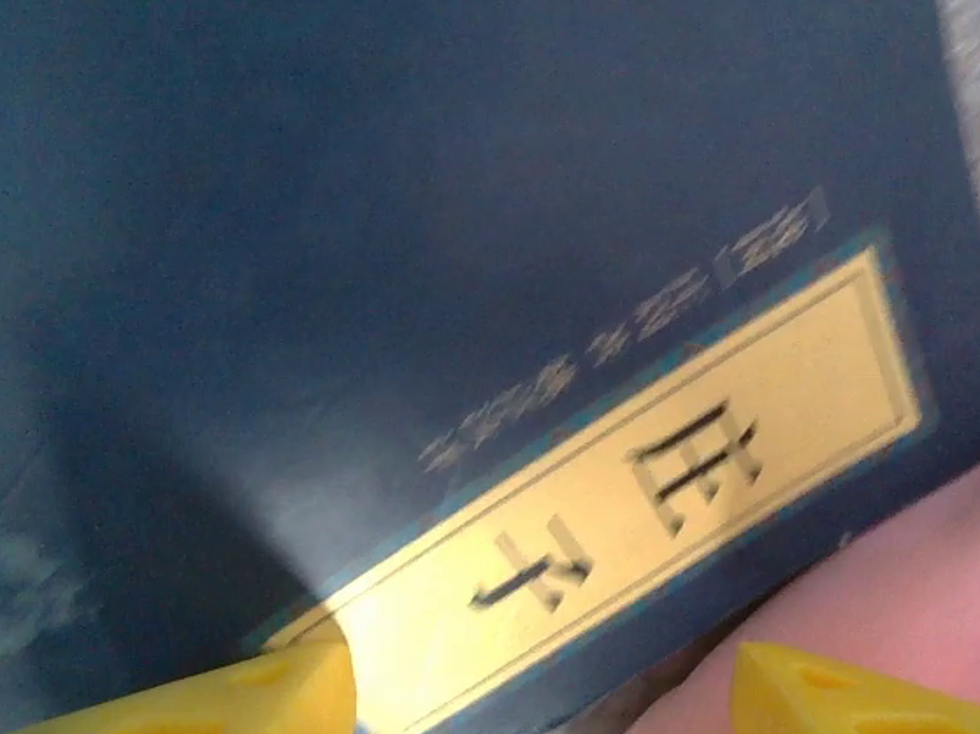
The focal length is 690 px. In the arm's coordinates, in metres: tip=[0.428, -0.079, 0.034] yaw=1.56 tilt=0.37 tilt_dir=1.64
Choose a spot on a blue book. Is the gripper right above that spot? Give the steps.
Blue book: at (489, 262)
Spot straight below the gripper: (515, 634)
Offset right in the picture: about -0.001 m
Offset up in the picture: about 0.054 m
Picture right, in the arm's axes = (cos(yaw), sin(yaw)) = (cos(1.56), sin(1.56)) = (0.011, 1.000)
Picture up, in the arm's axes = (-sin(yaw), cos(yaw)) = (-1.000, 0.011)
Move = offset right * picture right + offset up * picture up = -0.001 * (0.011, 1.000) + 0.054 * (-1.000, 0.011) = (-0.054, 0.000) m
New position = tip + move = (0.428, -0.079) + (-0.054, 0.000) = (0.374, -0.079) m
Length of the move = sqrt((-0.054)^2 + 0.000^2) = 0.054 m
Lined up (within 0.02 m)? 0.054 >= 0.02, so no
